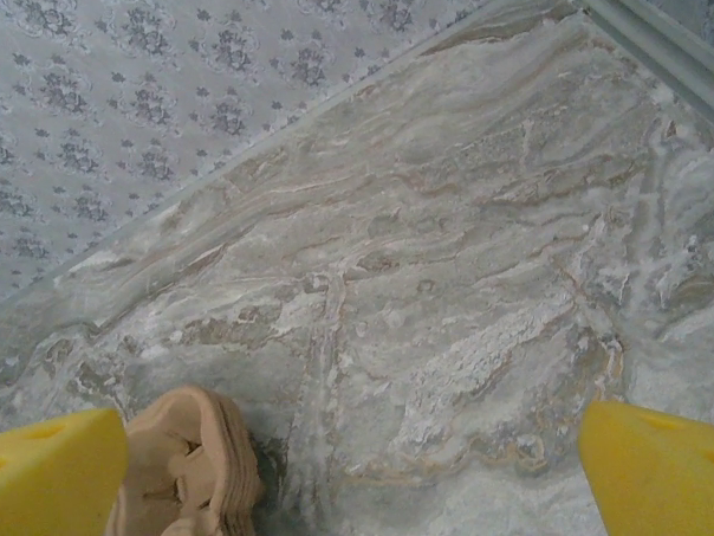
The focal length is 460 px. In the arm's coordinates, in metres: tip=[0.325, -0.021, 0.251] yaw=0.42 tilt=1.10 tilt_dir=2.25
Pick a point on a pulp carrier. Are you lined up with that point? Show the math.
Pulp carrier: at (193, 470)
Where the gripper would land if it went straight down: (536, 510)
Offset right in the picture ≈ -0.236 m
Offset up in the picture ≈ 0.036 m
Picture right, in the arm's axes = (cos(yaw), sin(yaw)) = (cos(0.42), sin(0.42)) = (0.913, 0.408)
Picture up, in the arm's axes = (-sin(yaw), cos(yaw)) = (-0.408, 0.913)
Move = offset right · picture right + offset up · picture up = -0.236 · (0.913, 0.408) + 0.036 · (-0.408, 0.913) = (-0.230, -0.063) m
Target = tip + move = (0.325, -0.021) + (-0.230, -0.063) = (0.095, -0.084) m
Distance to move = √((-0.230)² + (-0.063)²) = 0.238 m
Lined up (within 0.02 m)? 0.238 ≥ 0.02, so no
